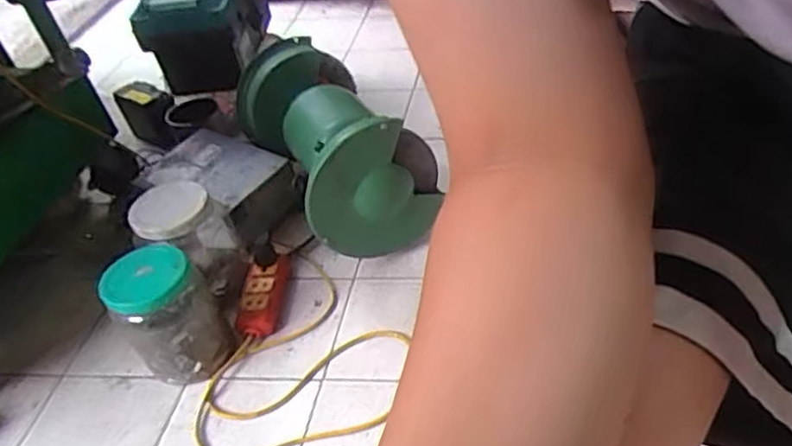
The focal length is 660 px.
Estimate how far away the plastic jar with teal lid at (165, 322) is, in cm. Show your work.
Endpoints: (125, 253), (211, 375)
Actual span: about 20.6 cm
Span in the image = sqrt((211 - 125)^2 + (375 - 253)^2) = 149 px
Distance = focal length * actual span / span in the image = 660 * 20.6 / 149 = 91.2 cm
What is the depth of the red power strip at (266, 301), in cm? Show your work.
Endpoints: (277, 253), (255, 339)
Actual span: about 13.7 cm
Span in the image = sqrt((277 - 255)^2 + (339 - 253)^2) = 89 px
Distance = focal length * actual span / span in the image = 660 * 13.7 / 89 = 101.6 cm
